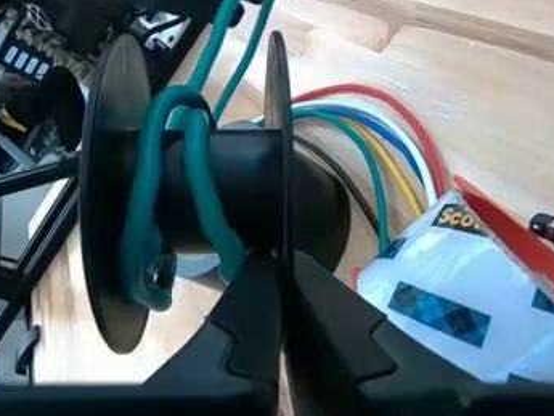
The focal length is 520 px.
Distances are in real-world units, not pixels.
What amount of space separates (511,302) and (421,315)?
0.03 metres

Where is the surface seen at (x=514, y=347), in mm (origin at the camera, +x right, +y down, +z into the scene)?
(64, 38, 149)

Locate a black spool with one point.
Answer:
(257, 196)

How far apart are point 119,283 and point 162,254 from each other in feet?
0.04

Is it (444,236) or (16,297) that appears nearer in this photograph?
(444,236)

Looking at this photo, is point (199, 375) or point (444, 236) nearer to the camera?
point (199, 375)

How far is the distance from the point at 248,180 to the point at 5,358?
71.1 centimetres

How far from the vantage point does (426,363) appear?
6.3 cm

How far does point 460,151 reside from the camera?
29.5 centimetres

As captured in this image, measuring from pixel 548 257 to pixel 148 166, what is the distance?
17.1cm

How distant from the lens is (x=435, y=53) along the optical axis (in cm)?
33.6

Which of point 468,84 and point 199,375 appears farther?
point 468,84

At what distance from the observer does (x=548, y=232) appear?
21.9cm

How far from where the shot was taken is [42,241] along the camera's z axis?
0.70 m

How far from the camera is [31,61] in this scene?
199.6cm

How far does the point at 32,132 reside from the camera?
244.9 cm

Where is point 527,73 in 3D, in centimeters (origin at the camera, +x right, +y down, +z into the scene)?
(13.3, -7.2, 28.3)

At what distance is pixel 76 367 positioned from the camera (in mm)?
526
